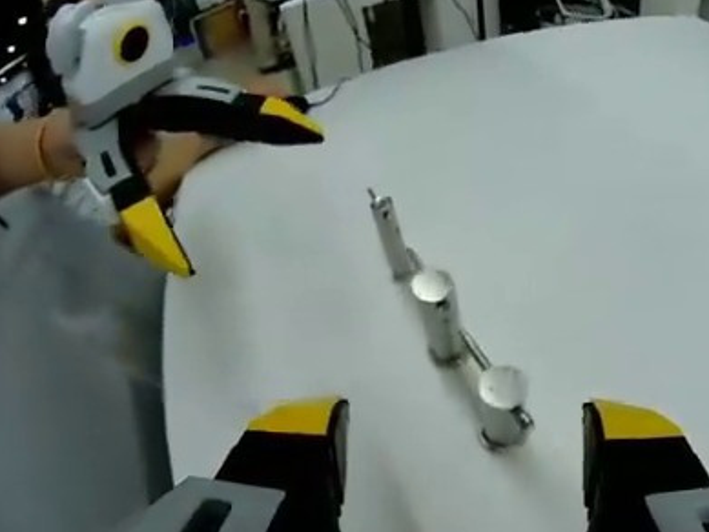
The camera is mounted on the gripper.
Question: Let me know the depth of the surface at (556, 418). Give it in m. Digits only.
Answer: 0.17

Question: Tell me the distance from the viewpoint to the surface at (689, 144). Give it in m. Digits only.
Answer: 0.26

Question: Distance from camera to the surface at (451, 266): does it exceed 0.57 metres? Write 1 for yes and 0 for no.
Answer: 0

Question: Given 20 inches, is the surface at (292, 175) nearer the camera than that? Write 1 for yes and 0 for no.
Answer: 1

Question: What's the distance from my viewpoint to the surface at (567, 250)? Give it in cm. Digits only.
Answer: 23

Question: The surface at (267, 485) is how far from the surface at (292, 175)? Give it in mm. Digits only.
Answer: 353

